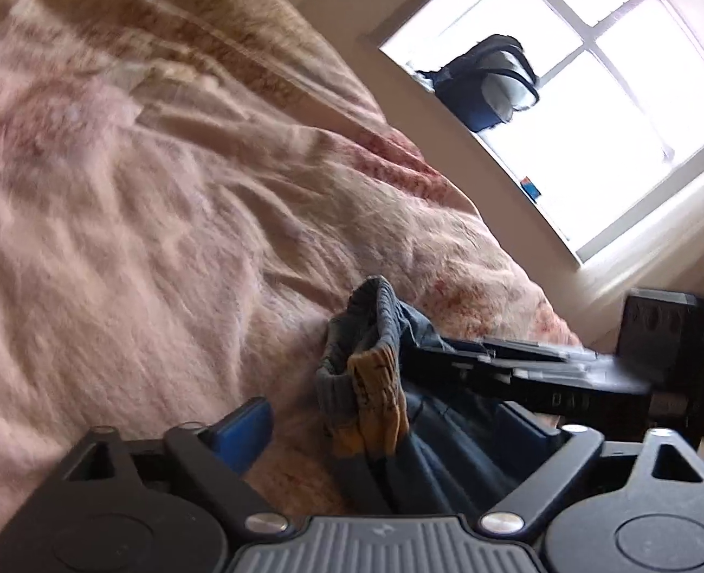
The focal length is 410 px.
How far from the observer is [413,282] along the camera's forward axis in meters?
0.255

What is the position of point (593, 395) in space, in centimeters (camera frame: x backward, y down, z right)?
(-14.3, 4.6, 10.2)

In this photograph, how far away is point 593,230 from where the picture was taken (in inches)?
68.73

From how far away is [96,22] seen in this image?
0.596 ft

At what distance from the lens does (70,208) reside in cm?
11.6

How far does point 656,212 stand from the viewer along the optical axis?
1350 millimetres

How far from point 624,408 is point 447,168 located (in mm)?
1478

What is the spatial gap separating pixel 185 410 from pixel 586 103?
7.206ft

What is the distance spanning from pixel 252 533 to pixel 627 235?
6.011 ft

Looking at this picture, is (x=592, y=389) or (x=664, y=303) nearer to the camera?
(x=592, y=389)

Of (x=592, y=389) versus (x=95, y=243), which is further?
(x=592, y=389)

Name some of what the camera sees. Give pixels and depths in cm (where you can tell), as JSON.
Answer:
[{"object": "bright window", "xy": [597, 112]}, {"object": "dark bag", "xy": [489, 80], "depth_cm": 133.8}, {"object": "blanket", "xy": [136, 204], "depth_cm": 14.2}, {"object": "pants", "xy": [380, 400], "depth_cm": 12.8}]

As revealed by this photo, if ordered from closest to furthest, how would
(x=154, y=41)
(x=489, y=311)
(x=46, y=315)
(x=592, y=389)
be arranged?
1. (x=46, y=315)
2. (x=592, y=389)
3. (x=154, y=41)
4. (x=489, y=311)

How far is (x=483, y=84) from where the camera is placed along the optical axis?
53.19 inches

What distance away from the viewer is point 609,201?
5.808 ft

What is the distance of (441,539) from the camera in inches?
2.05

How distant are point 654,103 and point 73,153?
2420 mm

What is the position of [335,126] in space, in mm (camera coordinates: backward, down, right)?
(-290, -122, -14)
